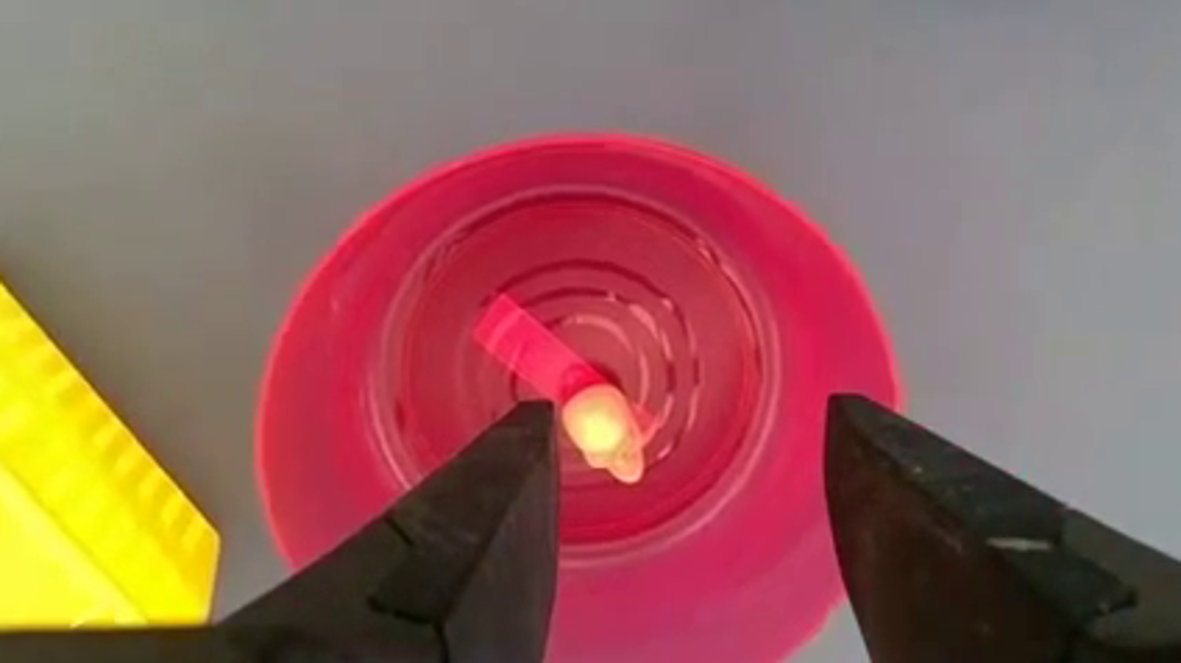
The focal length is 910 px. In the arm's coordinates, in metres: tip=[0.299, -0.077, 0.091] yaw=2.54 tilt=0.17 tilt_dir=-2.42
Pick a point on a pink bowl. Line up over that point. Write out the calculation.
Pink bowl: at (341, 396)
Going straight down, the gripper lands at: (630, 297)
Gap right in the image ≈ -0.061 m
Gap up in the image ≈ -0.017 m
Image right, in the arm's axes = (cos(yaw), sin(yaw)) = (cos(2.54), sin(2.54)) = (-0.824, 0.566)
Image up, in the arm's axes = (-sin(yaw), cos(yaw)) = (-0.566, -0.824)
Move = gap right × image right + gap up × image up = -0.061 × (-0.824, 0.566) + (-0.017) × (-0.566, -0.824) = (0.060, -0.021) m
New position = tip + move = (0.299, -0.077) + (0.060, -0.021) = (0.359, -0.098) m
Distance to move = √(0.060² + (-0.021)²) = 0.064 m
Already lined up (within 0.02 m)? 0.064 ≥ 0.02, so no
